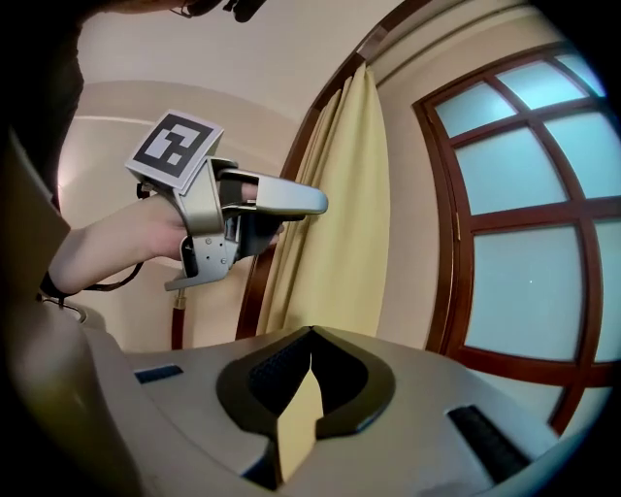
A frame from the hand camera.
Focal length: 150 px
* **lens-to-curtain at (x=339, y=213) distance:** 22.6 cm
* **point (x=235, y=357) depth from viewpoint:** 5.5 cm
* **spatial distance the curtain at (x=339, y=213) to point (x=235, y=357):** 21.6 cm
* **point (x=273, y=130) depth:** 113.6 cm
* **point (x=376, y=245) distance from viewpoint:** 28.1 cm
